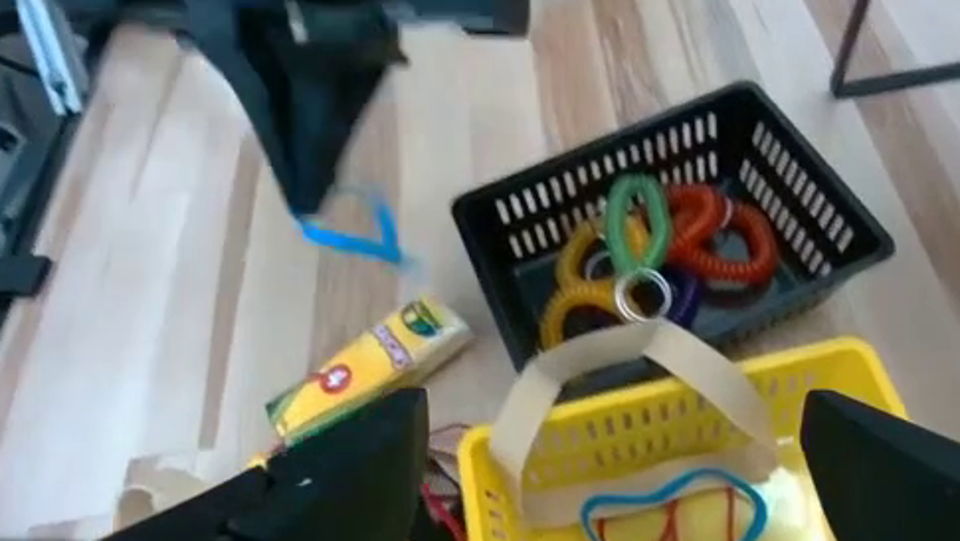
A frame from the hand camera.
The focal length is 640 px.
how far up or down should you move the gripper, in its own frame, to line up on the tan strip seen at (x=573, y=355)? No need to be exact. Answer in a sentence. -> The up/down move of the end effector in its own frame that lines it up with the tan strip seen at (x=573, y=355) is 5 centimeters down.
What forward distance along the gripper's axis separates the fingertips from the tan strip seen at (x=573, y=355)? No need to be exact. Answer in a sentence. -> The along-axis distance from the fingertips to the tan strip seen at (x=573, y=355) works out to 13 centimeters.
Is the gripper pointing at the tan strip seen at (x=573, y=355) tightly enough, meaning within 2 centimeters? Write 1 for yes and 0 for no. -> 0
